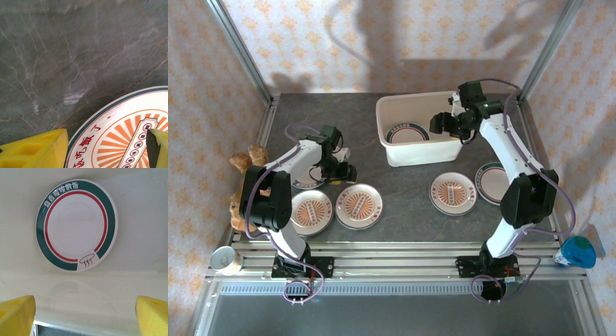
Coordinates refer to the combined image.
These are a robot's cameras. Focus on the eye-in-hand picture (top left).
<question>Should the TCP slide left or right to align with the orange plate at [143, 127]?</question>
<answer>In this image, the orange plate at [143, 127] sits on the gripper's right.</answer>
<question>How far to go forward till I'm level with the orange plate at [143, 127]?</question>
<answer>Only counting the approach direction, the orange plate at [143, 127] is forward of the fingertip plane by 53 mm.</answer>
